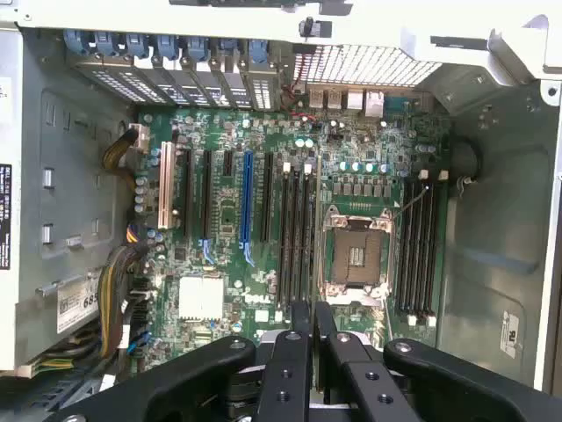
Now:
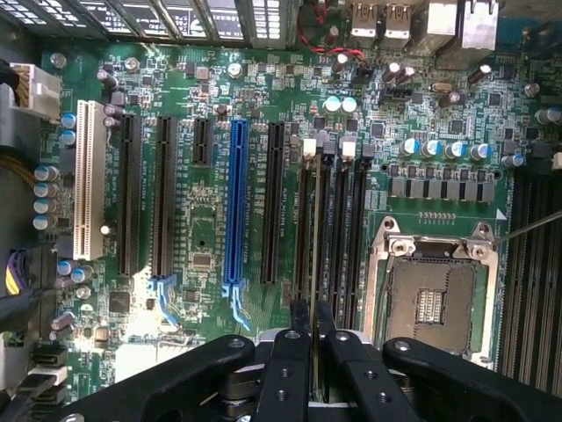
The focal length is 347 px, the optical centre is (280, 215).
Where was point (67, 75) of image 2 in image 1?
[152, 126]
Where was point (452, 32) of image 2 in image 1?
[360, 108]
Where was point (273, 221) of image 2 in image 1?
[267, 207]
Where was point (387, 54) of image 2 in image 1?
[331, 114]
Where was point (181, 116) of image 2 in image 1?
[215, 149]
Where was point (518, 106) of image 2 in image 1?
[405, 143]
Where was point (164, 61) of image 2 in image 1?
[206, 118]
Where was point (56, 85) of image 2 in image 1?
[147, 132]
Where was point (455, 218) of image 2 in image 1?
[370, 206]
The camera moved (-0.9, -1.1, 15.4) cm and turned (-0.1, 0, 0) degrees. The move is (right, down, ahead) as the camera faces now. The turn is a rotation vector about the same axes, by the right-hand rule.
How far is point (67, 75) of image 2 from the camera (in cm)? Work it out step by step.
Match in image 1: (152, 126)
Lens distortion: small
With the camera's turn undone = (152, 126) rotated by (0.1, 0, 0) degrees = (152, 125)
Parallax in x = 152 - 67 = 85 px
Pixels from centre = 152 - 280 = -128 px
Depth = (focal length * move right - pixels from centre * move ahead) / parallax = (347 * (-0.9) - (-128) * 15.4) / 85 = (-312.3 - (-1971.2)) / 85 = 1658.9 / 85 = 19.5 cm
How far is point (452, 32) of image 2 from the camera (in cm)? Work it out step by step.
Match in image 1: (360, 108)
Lens distortion: small
With the camera's turn undone = (360, 108) rotated by (0.1, 0, 0) degrees = (360, 107)
Parallax in x = 360 - 452 = -92 px
Pixels from centre = 360 - 280 = 80 px
Depth = (focal length * move right - pixels from centre * move ahead) / parallax = (347 * (-0.9) - 80 * 15.4) / (-92) = (-312.3 - 1232) / (-92) = -1544.3 / (-92) = 16.8 cm
